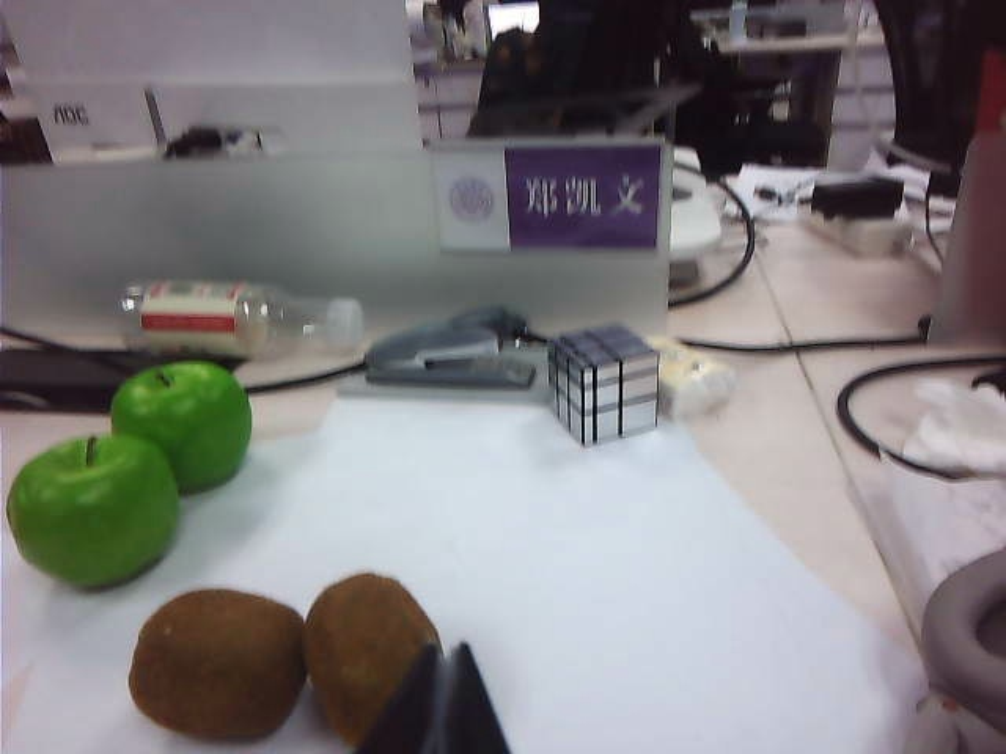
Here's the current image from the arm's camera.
Is the plastic bottle seen at (242, 321) small enough across to fit a 0.1 meters opening? Yes
Next: overall length of the plastic bottle seen at (242, 321). 0.207 meters
Which one is closer to the lens, the paper sheet seen at (634, 613) or the grey stapler seen at (456, 352), in this image? The paper sheet
How far back from the lens is the plastic bottle seen at (242, 321)? 0.609 meters
